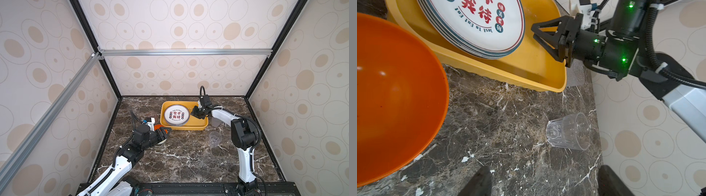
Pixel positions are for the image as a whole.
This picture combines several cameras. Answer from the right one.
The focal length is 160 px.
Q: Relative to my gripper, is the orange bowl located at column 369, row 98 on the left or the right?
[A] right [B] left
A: B
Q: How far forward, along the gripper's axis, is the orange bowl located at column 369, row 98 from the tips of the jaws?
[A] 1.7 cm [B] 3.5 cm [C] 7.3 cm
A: C
